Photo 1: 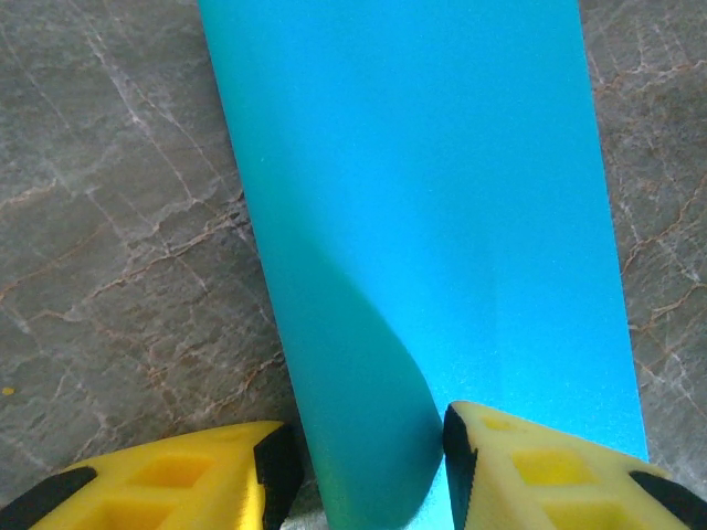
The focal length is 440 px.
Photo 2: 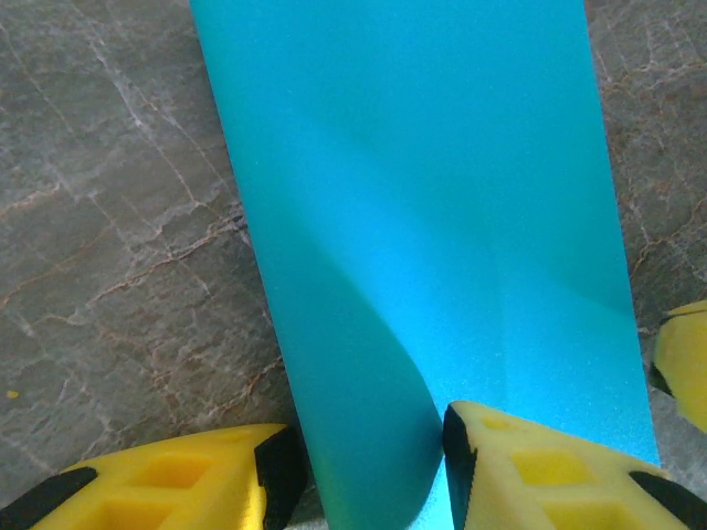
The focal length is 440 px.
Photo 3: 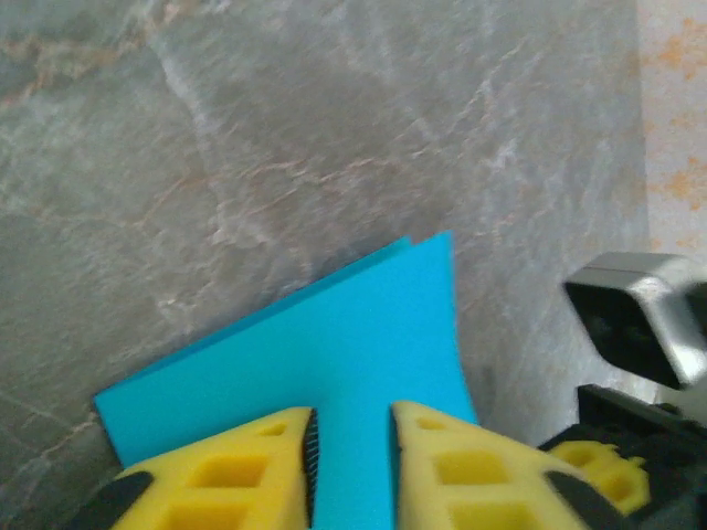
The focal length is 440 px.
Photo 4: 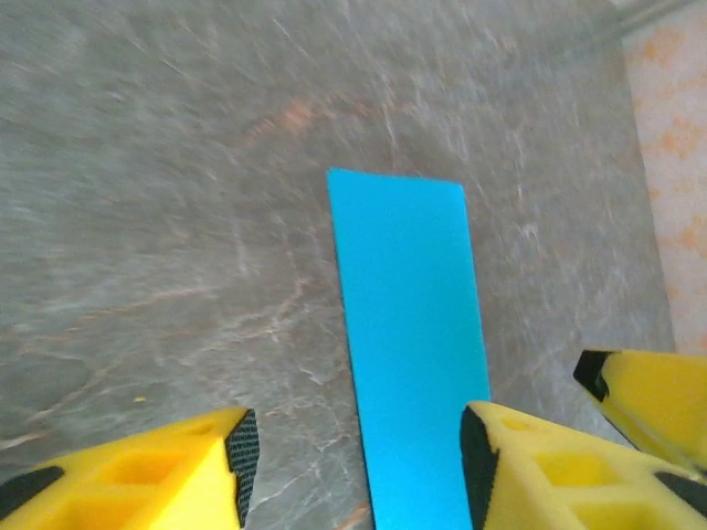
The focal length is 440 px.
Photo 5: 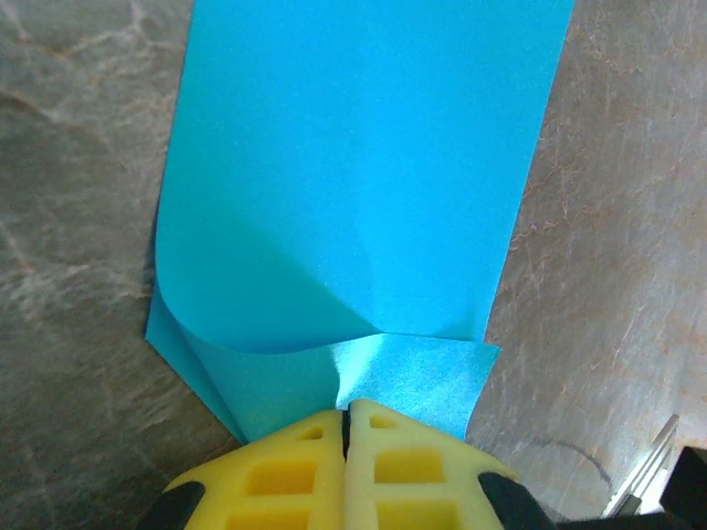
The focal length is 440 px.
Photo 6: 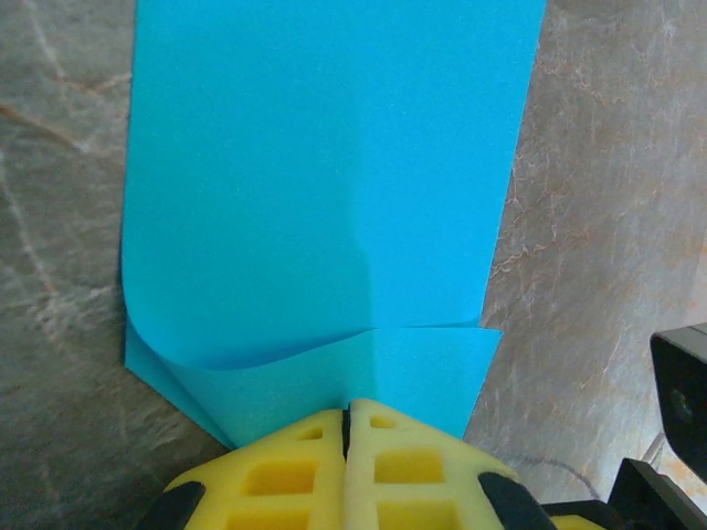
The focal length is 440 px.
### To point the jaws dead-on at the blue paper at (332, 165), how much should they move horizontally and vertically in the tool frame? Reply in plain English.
The lateral and vertical move bringing the gripper in line with the blue paper at (332, 165) is 0 cm left and 5 cm up.

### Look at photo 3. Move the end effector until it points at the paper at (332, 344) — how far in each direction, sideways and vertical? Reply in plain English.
To aim the arm at the paper at (332, 344), jog it 1 cm left and 1 cm up.

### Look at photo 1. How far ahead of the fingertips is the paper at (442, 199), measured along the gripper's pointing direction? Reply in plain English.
Along the tool axis, the paper at (442, 199) sits beyond the tool tip by 2 cm.

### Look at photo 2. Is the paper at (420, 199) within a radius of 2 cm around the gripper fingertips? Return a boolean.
False

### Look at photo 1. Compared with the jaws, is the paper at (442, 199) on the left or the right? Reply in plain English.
With the gripper as reference, the paper at (442, 199) sits to the right.

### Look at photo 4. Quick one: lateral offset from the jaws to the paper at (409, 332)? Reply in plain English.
The left-right offset of the paper at (409, 332) with respect to the end effector is 3 cm right.

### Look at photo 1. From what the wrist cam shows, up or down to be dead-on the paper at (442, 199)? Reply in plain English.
To point straight at the paper at (442, 199), the robot's hand shifts in its camera picture up.

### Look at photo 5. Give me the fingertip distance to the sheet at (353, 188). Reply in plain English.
From the end effector fingertips to the sheet at (353, 188) it is 5 cm.

